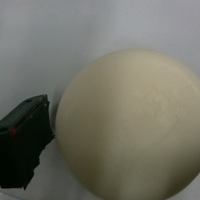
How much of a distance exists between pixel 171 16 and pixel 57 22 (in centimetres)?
6.7

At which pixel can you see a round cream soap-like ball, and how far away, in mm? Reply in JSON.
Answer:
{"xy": [135, 125], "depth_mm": 64}

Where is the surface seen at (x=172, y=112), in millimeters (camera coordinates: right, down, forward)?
(26, 4, 64)

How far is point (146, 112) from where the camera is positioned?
64 millimetres

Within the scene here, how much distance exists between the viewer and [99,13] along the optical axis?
0.345 ft

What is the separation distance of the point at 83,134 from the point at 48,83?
5.4cm

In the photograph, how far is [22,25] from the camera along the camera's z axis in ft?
0.354

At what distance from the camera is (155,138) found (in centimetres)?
6.4

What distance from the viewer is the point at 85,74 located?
7.3 centimetres

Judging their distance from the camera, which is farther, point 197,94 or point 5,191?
point 5,191

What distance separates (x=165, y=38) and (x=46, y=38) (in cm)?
7.0

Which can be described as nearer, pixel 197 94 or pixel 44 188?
pixel 197 94

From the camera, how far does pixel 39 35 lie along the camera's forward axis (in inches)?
4.25

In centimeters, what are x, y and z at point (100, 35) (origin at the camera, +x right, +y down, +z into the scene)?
(0.0, -3.8, 10.6)

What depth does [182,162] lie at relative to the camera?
0.065 meters

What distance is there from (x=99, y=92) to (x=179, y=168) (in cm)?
4.0

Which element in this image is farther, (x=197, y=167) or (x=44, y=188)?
(x=44, y=188)

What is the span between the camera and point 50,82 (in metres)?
0.110
